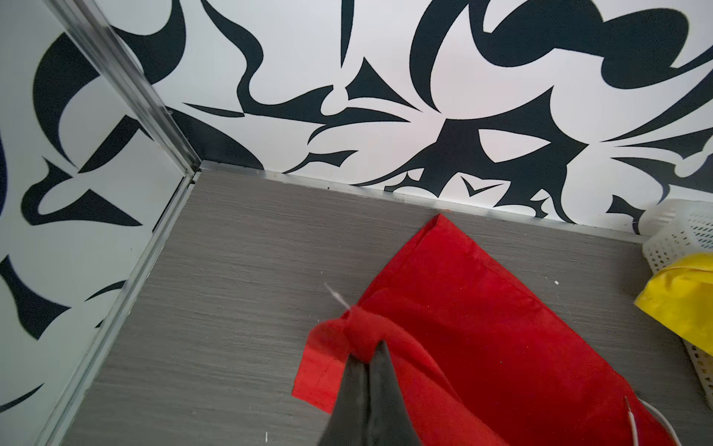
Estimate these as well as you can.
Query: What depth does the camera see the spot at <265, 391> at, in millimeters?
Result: That's 351 millimeters.
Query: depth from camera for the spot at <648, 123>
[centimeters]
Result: It's 35.6 centimeters away.
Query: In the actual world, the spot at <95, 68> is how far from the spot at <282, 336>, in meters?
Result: The distance is about 0.445 meters.
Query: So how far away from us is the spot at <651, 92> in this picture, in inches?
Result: Approximately 12.7 inches.
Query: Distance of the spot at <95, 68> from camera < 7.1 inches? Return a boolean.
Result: False
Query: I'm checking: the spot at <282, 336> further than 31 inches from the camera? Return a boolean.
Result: False
